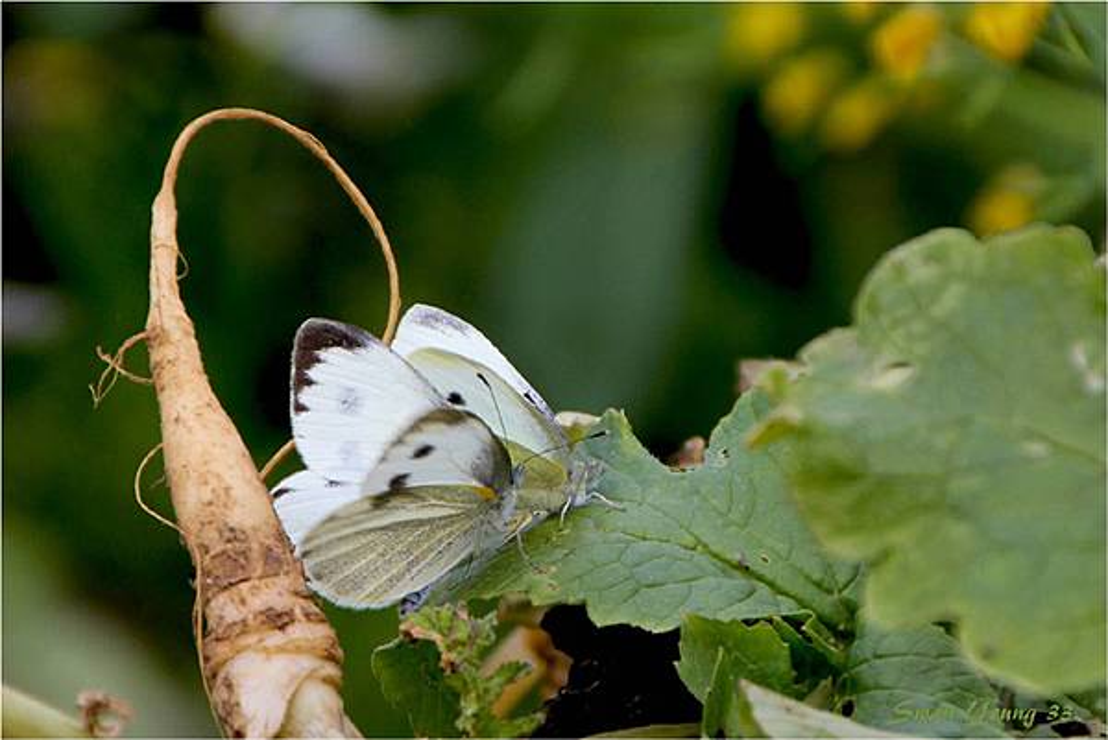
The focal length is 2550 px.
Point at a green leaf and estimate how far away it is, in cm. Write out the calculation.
Location: (970, 449)
Endpoints: (937, 231), (1003, 678)
Size in pixels = √((1003 − 937)² + (678 − 231)²) = 452 px
Real size ≈ 5.8 cm
Depth = focal length × real size / size in pixels = 2550 × 5.8 / 452 = 32.7 cm
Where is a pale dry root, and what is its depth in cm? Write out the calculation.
Location: (235, 519)
Endpoints: (180, 137), (279, 735)
Size in pixels = √((279 − 180)² + (735 − 137)²) = 606 px
Real size ≈ 9.5 cm
Depth = focal length × real size / size in pixels = 2550 × 9.5 / 606 = 40.0 cm
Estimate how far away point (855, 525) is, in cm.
32.7
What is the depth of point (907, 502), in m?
0.325
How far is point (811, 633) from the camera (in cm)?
39.5
